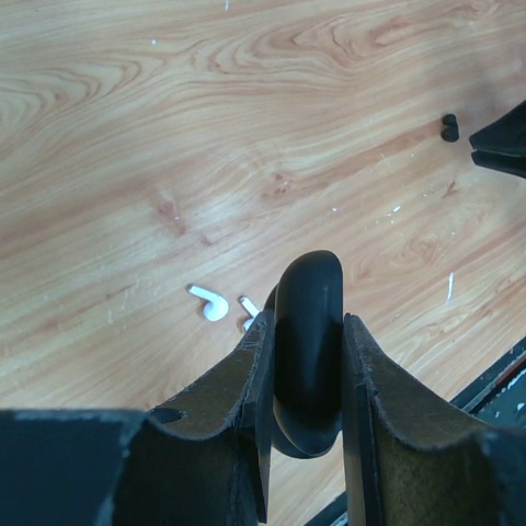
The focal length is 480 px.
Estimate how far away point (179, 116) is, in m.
0.332
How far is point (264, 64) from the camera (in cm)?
36.4
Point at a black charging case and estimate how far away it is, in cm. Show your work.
Pixel: (308, 285)
Endpoints: (308, 253), (308, 456)
Apparent size = 456 - 253 = 203 px
Real size: about 6.4 cm
Depth = focal length * real size / apparent size = 480 * 6.4 / 203 = 15.1 cm
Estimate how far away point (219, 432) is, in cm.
6.3
